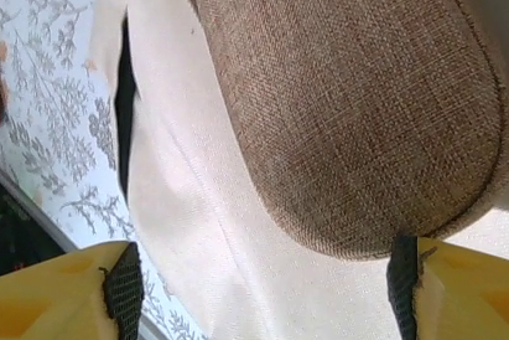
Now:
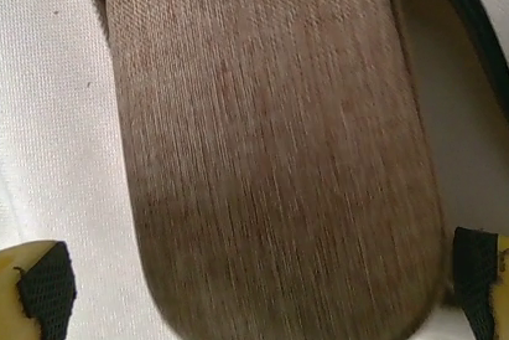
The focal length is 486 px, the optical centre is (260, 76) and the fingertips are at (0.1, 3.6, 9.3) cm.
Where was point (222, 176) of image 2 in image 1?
[278, 83]
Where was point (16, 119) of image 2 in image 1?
[190, 123]
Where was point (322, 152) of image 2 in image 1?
[347, 35]
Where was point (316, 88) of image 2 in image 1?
out of view
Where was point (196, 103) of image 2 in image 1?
[252, 38]
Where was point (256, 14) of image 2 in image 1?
out of view
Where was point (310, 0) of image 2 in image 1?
out of view
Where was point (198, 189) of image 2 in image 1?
[265, 96]
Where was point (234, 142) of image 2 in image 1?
[282, 55]
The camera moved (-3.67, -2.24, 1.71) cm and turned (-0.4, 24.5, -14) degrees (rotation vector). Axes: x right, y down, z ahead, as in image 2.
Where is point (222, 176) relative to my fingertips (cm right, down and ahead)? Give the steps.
Match in image 1: (278, 83)
Lens distortion: small
With the camera's turn undone = (278, 83) rotated by (0.4, -24.5, 14) degrees = (60, 57)
Parallax in x = 60 - 222 = -162 px
Pixels from centre = 60 - 260 = -200 px
Depth = (focal length * move right - pixels from centre * move ahead) / parallax = (486 * (-3.67) - (-200) * 1.71) / (-162) = (-1783.62 - (-342)) / (-162) = -1441.62 / (-162) = 8.9 cm
Right of the camera = (x - centre x) * depth / focal length = (222 - 260) * 8.9 / 486 = -0.7 cm
Down from the camera = (y - centre y) * depth / focal length = (176 - 76) * 8.9 / 486 = 1.8 cm
Offset = (right, down, depth) - fingertips = (-0.7, 1.8, 8.9) - (0.1, 3.6, 9.3) = (-0.8, -1.8, -0.4) cm
Is that point where the fingertips would close? maybe
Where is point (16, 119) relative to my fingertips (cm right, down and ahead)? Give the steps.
Match in image 1: (190, 123)
Lens distortion: small
With the camera's turn undone = (190, 123) rotated by (0.4, -24.5, 14) degrees = (-61, 77)
Parallax in x = -61 - 16 = -77 px
Pixels from centre = -61 - 260 = -321 px
Depth = (focal length * move right - pixels from centre * move ahead) / parallax = (486 * (-3.67) - (-321) * 1.71) / (-77) = (-1783.62 - (-548.91)) / (-77) = -1234.71 / (-77) = 16.0 cm
Right of the camera = (x - centre x) * depth / focal length = (16 - 260) * 16.0 / 486 = -8.0 cm
Down from the camera = (y - centre y) * depth / focal length = (119 - 76) * 16.0 / 486 = 1.4 cm
Offset = (right, down, depth) - fingertips = (-8.0, 1.4, 16.0) - (0.1, 3.6, 9.3) = (-8.1, -2.2, 6.7) cm
Is that point where the fingertips would close? no
